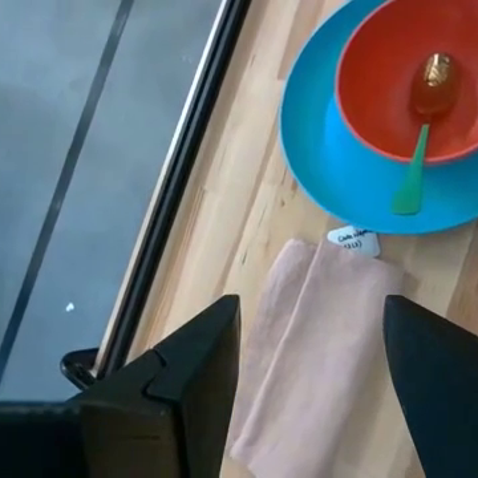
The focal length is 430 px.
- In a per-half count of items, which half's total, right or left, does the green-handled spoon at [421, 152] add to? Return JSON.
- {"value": "right"}
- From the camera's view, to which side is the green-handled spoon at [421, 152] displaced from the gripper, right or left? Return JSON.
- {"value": "right"}
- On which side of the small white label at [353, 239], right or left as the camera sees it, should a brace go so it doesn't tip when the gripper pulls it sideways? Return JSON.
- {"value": "left"}
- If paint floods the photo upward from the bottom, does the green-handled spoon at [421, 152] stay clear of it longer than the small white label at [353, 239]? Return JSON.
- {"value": "yes"}
